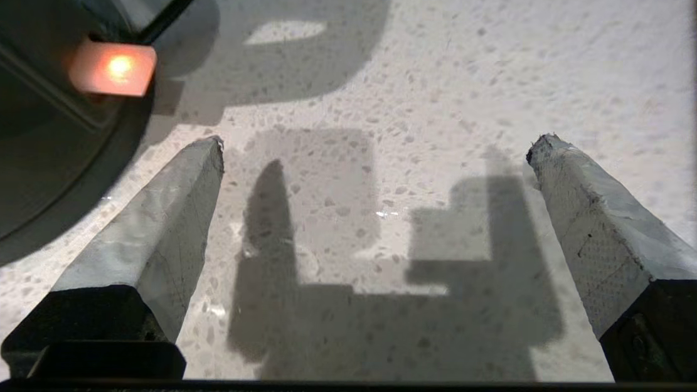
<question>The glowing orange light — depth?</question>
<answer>In camera coordinates, the glowing orange light has a depth of 13 cm.</answer>
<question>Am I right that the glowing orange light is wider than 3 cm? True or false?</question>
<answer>False</answer>
